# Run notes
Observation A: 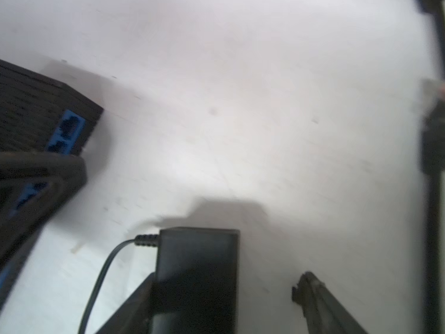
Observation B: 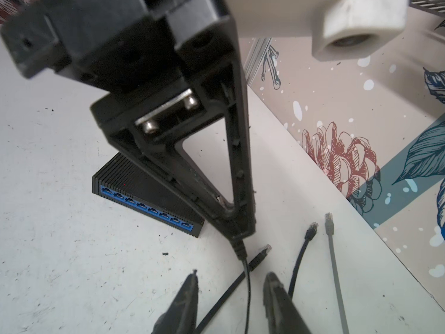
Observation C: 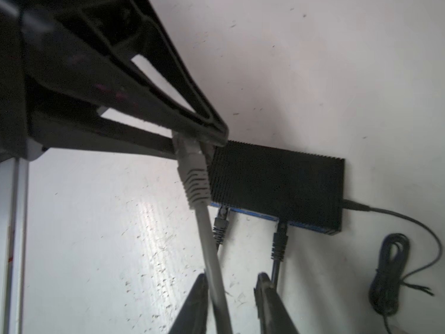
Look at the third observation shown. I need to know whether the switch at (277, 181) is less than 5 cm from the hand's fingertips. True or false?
false
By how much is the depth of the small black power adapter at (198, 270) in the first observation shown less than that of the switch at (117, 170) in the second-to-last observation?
16.8 cm
